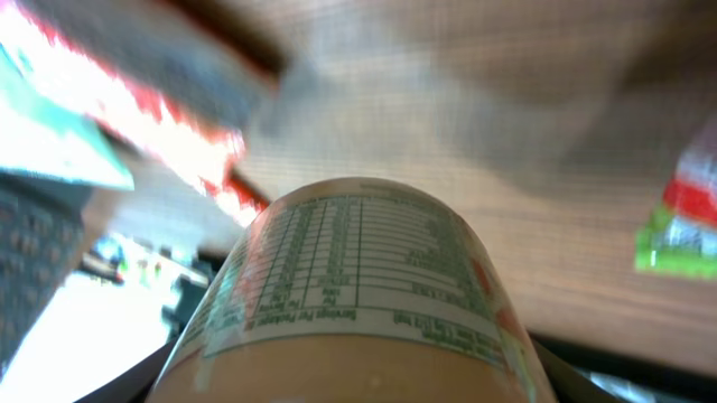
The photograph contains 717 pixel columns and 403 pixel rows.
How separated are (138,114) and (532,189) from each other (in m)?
0.128

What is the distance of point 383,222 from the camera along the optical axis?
0.260 feet

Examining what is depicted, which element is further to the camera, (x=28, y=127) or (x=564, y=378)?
(x=28, y=127)

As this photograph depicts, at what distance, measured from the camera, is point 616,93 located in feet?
0.270

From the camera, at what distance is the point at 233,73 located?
4.18 inches

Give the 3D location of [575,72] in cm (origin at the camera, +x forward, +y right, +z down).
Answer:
(8.1, 5.0, -2.9)

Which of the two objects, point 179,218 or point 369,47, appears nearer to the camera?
point 369,47

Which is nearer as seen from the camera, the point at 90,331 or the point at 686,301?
the point at 686,301

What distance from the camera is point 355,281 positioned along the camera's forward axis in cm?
6.5

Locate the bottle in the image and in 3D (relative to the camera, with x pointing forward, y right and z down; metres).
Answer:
(359, 279), at (0.066, 0.001, 0.014)

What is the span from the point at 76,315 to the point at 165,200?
2.449 m

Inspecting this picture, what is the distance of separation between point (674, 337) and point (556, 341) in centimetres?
9.4

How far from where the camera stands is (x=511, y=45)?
0.081 metres

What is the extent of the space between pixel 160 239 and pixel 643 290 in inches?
22.22

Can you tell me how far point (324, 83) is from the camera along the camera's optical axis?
0.114 meters

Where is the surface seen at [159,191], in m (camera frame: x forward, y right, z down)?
(0.306, -0.165, -0.007)

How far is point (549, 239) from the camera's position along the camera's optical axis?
149 millimetres

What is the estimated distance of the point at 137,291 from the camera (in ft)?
7.585
